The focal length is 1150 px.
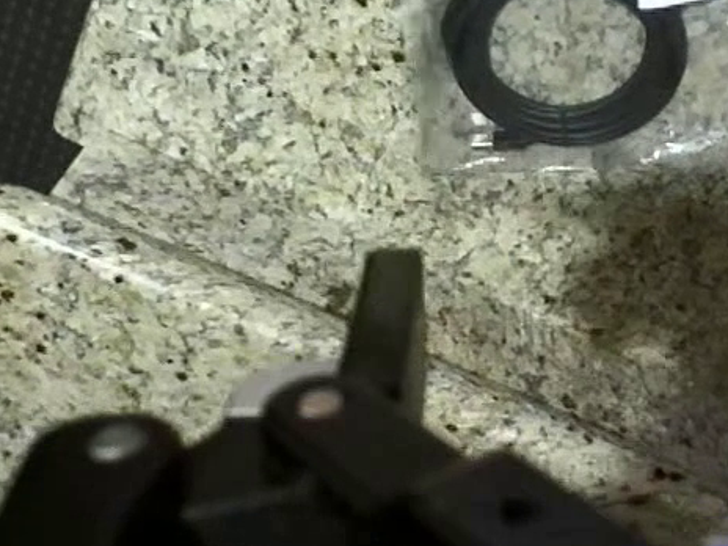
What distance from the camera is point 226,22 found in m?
0.666

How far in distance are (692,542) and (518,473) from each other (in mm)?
638

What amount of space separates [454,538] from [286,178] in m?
0.638

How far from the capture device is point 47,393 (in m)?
0.702

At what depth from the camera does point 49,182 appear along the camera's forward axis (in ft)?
6.208

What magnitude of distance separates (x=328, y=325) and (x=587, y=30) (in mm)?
222

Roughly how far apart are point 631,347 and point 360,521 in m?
0.681

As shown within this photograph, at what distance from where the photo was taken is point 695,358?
75.5 cm

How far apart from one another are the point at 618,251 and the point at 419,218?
0.417ft

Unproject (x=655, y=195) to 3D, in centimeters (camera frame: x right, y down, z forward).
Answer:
(17.6, -4.7, 67.9)

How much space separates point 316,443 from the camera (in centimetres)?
11.2

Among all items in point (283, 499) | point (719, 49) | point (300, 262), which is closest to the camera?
point (283, 499)

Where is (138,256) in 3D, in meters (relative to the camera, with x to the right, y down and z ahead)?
(-0.119, -0.010, 0.645)

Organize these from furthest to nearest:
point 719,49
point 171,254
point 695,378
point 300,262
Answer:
point 695,378
point 300,262
point 171,254
point 719,49

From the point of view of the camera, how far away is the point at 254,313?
64.8 centimetres

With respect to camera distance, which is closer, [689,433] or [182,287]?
[182,287]

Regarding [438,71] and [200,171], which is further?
[200,171]

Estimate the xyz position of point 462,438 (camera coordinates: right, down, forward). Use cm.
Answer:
(5.7, 9.3, 65.9)

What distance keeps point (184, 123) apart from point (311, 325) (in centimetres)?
15.3

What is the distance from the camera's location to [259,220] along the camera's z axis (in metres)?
0.723

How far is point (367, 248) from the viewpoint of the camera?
74.0 cm

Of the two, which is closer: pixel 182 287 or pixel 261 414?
pixel 261 414

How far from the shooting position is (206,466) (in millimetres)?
118
